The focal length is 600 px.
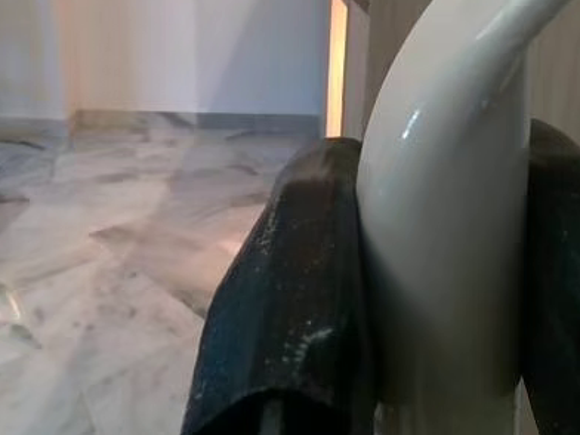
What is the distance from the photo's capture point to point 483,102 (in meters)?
0.061

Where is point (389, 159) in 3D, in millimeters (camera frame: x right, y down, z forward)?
(11, -6, 64)

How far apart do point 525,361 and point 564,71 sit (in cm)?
73.6

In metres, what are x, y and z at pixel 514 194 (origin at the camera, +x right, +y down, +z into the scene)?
(0.024, -0.002, 0.063)

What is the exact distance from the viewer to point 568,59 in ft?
2.293

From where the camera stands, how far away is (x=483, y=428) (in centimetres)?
7.6

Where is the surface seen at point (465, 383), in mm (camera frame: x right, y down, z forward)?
(21, 20, 73)

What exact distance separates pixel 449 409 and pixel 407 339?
0.012 meters

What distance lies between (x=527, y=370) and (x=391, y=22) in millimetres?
670

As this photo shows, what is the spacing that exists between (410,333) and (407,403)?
0.41 inches

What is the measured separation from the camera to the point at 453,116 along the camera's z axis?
0.061 metres

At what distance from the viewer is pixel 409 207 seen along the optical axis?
6.3cm

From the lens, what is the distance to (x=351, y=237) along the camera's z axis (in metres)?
0.067

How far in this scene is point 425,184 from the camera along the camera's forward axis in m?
0.062

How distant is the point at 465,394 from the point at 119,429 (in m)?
1.165

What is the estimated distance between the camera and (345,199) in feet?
0.237

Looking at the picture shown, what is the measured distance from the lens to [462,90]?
6.0 cm
